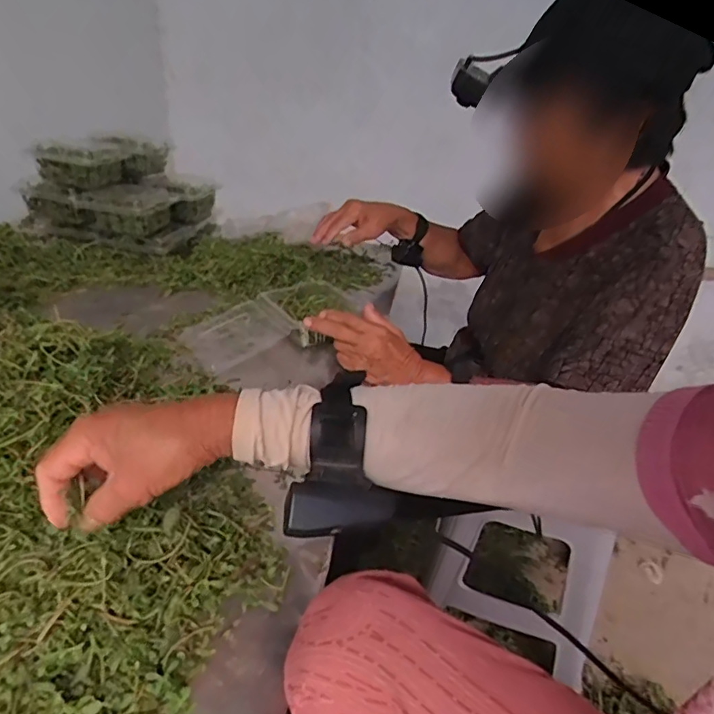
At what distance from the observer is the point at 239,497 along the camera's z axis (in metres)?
0.468

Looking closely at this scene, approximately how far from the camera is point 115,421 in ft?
1.076

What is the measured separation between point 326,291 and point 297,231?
32.5 cm

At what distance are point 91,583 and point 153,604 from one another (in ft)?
0.146

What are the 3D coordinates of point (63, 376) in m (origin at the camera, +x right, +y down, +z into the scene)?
(-0.301, 0.020, 0.540)

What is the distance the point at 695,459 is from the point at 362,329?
45.8 cm

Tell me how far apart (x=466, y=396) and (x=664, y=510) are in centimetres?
12.9

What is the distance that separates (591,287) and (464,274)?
1.212ft

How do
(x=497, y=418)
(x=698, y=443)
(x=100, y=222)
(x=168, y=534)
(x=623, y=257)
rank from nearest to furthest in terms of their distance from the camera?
(x=698, y=443)
(x=497, y=418)
(x=168, y=534)
(x=623, y=257)
(x=100, y=222)

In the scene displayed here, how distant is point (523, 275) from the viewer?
82.1 centimetres

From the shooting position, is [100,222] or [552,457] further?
[100,222]

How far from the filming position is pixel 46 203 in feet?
3.101

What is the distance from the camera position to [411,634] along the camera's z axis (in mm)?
310

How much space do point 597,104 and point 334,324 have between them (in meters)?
0.365

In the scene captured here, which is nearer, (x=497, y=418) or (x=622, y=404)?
(x=622, y=404)

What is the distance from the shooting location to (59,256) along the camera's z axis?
37.42 inches

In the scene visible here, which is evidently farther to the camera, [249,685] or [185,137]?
[185,137]

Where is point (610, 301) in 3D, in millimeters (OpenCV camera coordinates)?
(311, -68, 649)

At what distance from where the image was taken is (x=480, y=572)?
1.335 metres

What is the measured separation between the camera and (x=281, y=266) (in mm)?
896

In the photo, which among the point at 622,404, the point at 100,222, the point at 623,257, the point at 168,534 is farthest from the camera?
the point at 100,222

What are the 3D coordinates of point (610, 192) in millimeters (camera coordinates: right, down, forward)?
(357, -231, 745)

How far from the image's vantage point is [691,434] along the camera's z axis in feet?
0.782
